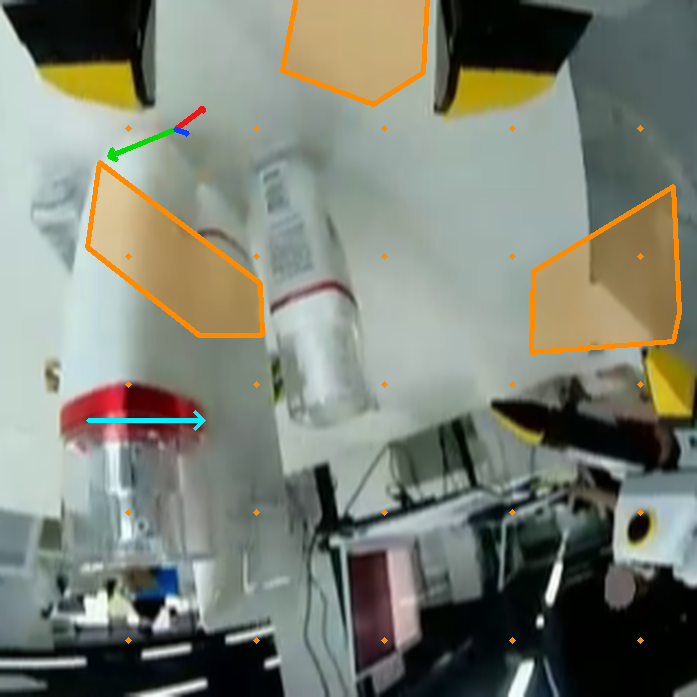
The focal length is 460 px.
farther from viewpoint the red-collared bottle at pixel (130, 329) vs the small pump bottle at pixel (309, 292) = The small pump bottle.
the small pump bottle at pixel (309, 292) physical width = 3cm.
